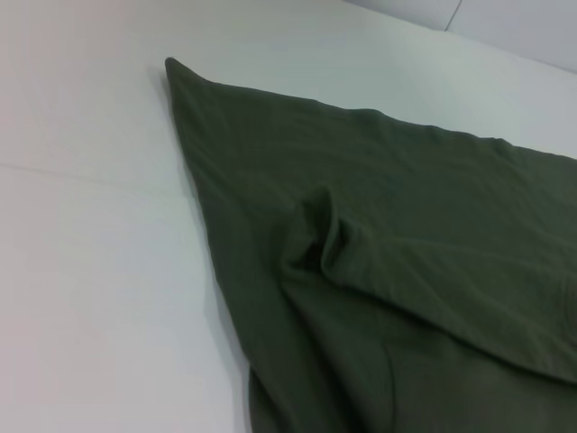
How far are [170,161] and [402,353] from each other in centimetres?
17.8

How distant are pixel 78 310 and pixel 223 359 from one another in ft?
0.210

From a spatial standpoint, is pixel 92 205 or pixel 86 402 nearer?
pixel 86 402

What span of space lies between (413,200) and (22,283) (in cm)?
27.4

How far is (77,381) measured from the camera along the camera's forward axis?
0.207 m

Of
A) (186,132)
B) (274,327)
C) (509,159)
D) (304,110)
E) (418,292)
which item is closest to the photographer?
(274,327)

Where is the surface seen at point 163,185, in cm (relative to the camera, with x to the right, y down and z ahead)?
(-6.9, -2.0, 32.0)

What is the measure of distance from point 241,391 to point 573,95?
831mm

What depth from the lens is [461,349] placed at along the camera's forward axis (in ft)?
0.968

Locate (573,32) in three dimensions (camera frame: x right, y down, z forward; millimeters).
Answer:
(493, -318, 938)

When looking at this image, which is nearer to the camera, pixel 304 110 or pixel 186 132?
pixel 186 132

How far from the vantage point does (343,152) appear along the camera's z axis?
43.1 centimetres

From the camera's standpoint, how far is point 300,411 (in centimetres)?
22.7

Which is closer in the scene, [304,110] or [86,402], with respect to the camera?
[86,402]

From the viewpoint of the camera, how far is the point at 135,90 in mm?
396

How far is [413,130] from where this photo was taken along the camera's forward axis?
1.691 feet

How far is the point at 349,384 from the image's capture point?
0.235 m

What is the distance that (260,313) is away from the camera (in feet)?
0.860

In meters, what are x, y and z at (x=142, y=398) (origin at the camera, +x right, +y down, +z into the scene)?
(-0.053, 0.068, 0.210)

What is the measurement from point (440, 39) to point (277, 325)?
70.0cm

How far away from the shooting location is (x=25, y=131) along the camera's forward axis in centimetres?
31.4

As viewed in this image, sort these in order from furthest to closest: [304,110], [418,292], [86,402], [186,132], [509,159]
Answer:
[509,159], [304,110], [186,132], [418,292], [86,402]

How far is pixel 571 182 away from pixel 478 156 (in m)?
0.109
